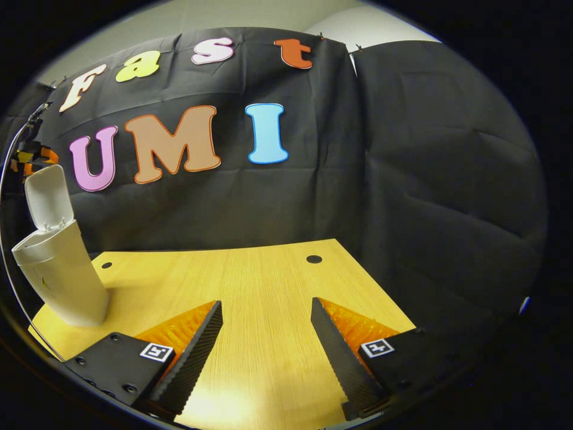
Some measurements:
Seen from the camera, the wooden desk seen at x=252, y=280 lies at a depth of 53.6 centimeters.
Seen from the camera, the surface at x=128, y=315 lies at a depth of 30.3 centimeters.
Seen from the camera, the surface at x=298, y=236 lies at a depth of 83.4 centimeters.
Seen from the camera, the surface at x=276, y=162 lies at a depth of 71.5 centimeters.
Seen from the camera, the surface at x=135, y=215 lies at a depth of 64.0 centimeters.
